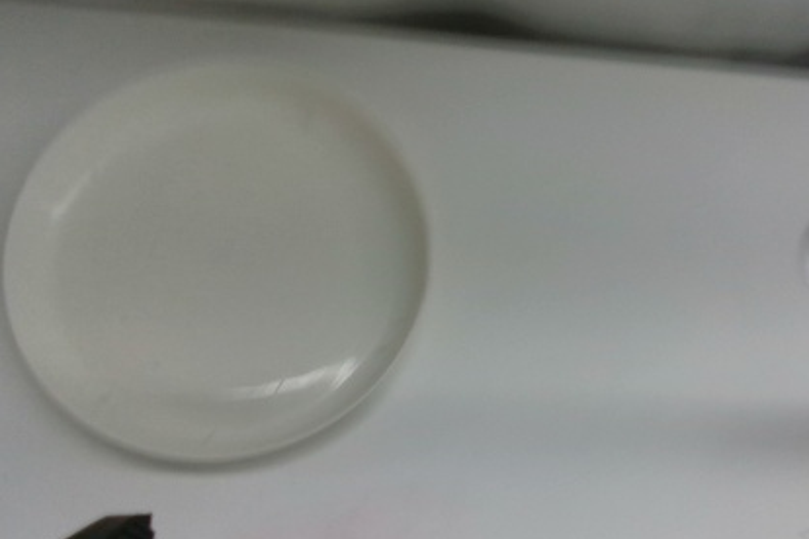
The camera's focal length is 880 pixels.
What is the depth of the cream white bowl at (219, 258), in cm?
41.0
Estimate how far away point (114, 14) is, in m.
0.449
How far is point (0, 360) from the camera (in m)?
0.394
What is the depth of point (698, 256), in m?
0.446
